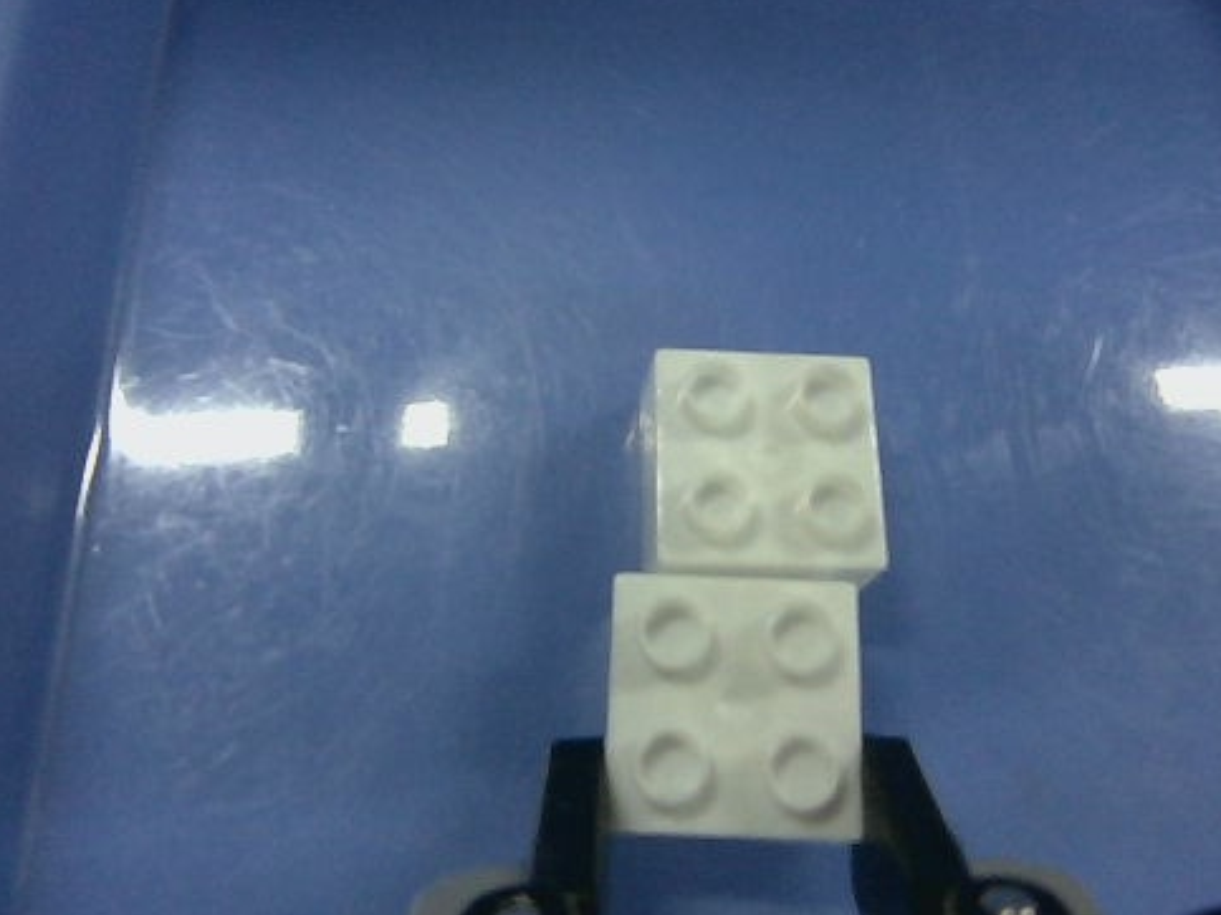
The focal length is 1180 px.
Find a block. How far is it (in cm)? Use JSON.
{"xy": [734, 673], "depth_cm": 14.8}
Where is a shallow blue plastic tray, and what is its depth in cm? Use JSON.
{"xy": [329, 104], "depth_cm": 20.2}
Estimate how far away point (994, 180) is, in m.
0.213
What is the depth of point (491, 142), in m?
0.203
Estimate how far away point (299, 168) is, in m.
0.196
